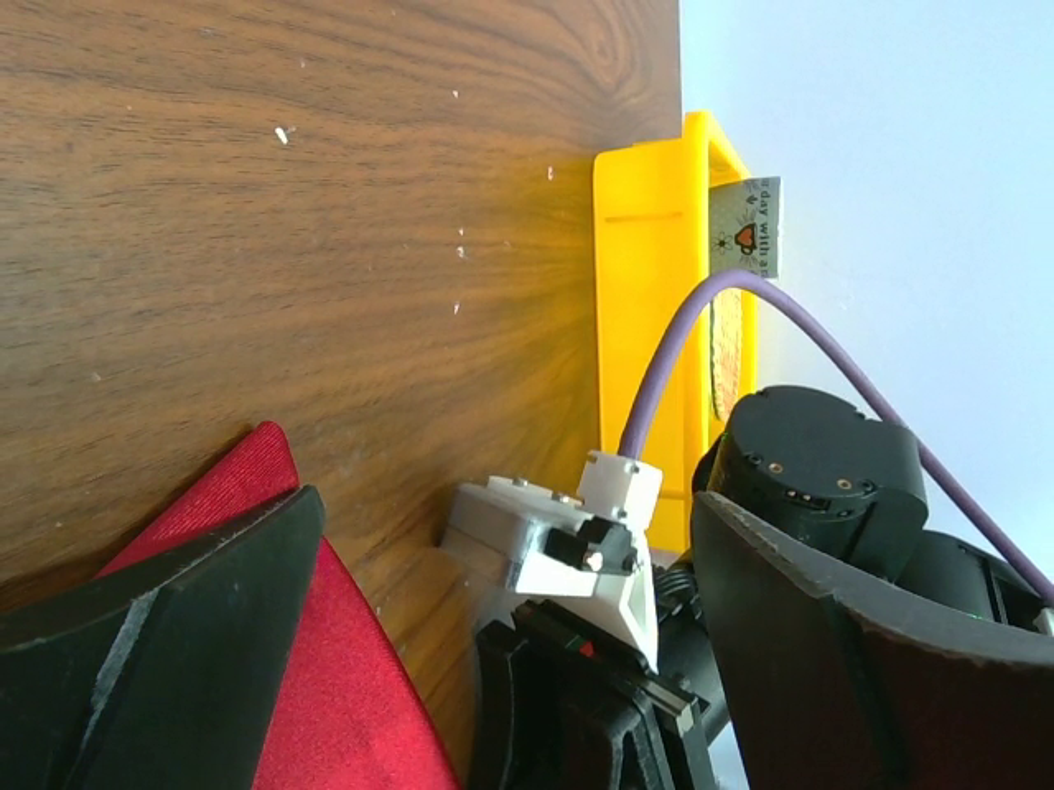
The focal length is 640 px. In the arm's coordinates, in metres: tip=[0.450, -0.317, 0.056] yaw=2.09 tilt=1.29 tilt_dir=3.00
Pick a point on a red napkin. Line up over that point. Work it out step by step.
Red napkin: pixel (349, 724)
Spot straight below the gripper: (343, 494)
Gap right in the image ≈ -0.001 m
Gap up in the image ≈ -0.060 m
Image right, in the arm's axes = (cos(yaw), sin(yaw)) = (cos(2.09), sin(2.09)) = (-0.496, 0.868)
Image up, in the arm's axes = (-sin(yaw), cos(yaw)) = (-0.868, -0.496)
Move = gap right × image right + gap up × image up = -0.001 × (-0.496, 0.868) + (-0.060) × (-0.868, -0.496) = (0.053, 0.029) m
New position = tip + move = (0.450, -0.317) + (0.053, 0.029) = (0.503, -0.288) m
Length of the move = √(0.053² + 0.029²) = 0.060 m
Lined up before the move (within 0.02 m)? 0.060 ≥ 0.02, so no
